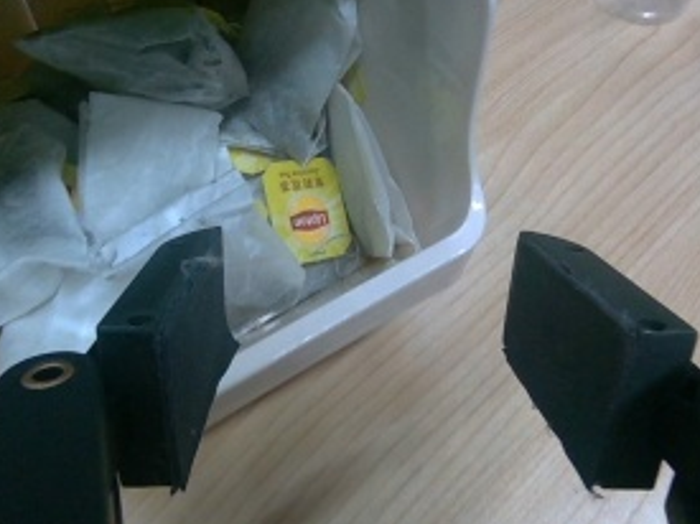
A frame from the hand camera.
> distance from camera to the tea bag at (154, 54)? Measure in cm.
15.2cm
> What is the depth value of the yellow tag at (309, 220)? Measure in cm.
18.0cm
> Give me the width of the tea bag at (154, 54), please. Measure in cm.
2.2cm
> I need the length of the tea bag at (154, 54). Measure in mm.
52mm
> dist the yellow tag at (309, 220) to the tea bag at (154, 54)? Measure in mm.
67mm
